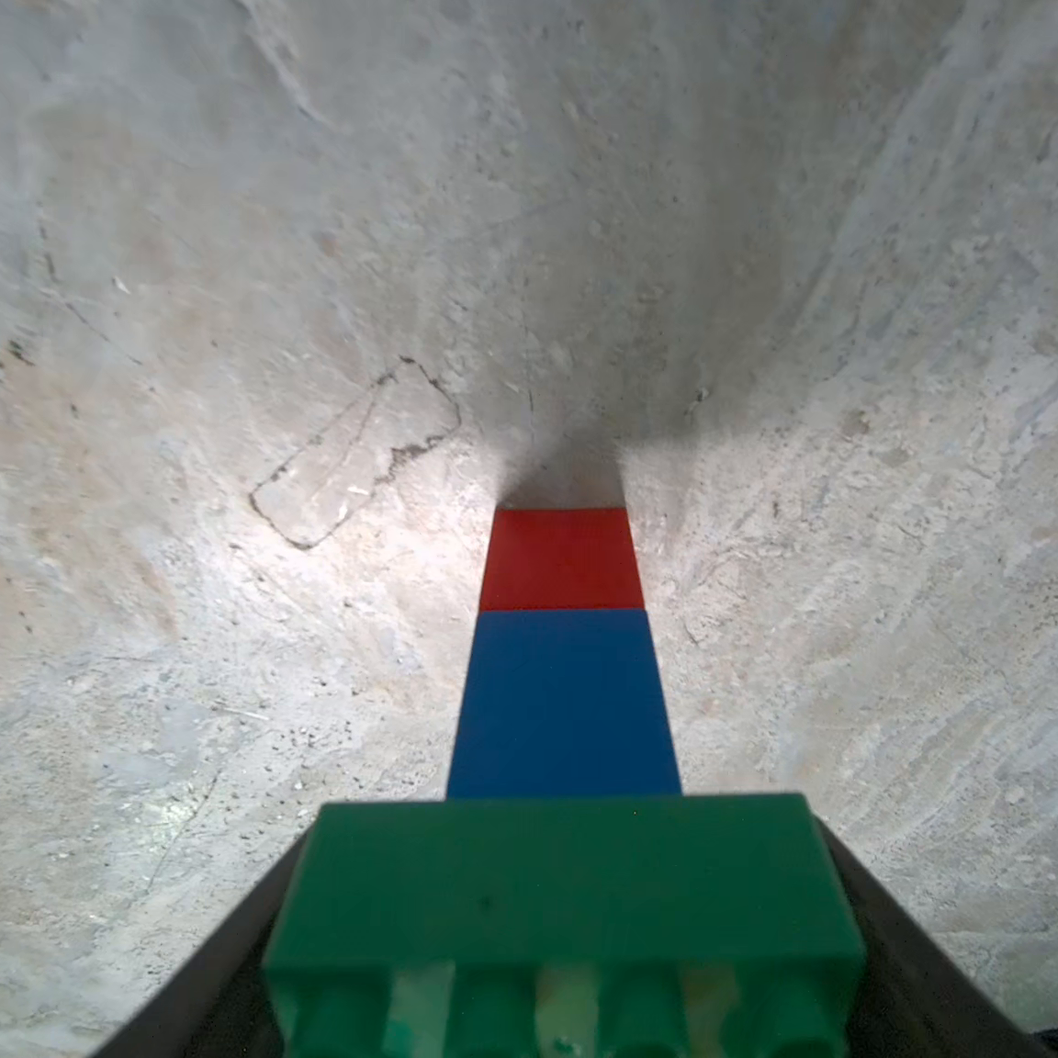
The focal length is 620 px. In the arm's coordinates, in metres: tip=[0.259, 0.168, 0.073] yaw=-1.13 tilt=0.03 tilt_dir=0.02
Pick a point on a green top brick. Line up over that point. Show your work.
Green top brick: pixel (563, 890)
Where the gripper would land: (559, 586)
Offset right in the image ≈ 0.000 m
Offset up in the image ≈ 0.021 m (as if seen from straight overhead; perspective puts the point's pixel below the landing spot)
Image right, in the arm's axes = (cos(yaw), sin(yaw)) = (cos(-1.13), sin(-1.13)) = (0.427, -0.904)
Image up, in the arm's axes = (-sin(yaw), cos(yaw)) = (0.904, 0.427)
Move = offset right × image right + offset up × image up = 0.000 × (0.427, -0.904) + 0.021 × (0.904, 0.427) = (0.019, 0.009) m
New position = tip + move = (0.259, 0.168) + (0.019, 0.009) = (0.278, 0.177) m
Distance to move = √(0.019² + 0.009²) = 0.021 m
Lined up to begin with (within 0.02 m)? 0.021 ≥ 0.02, so no
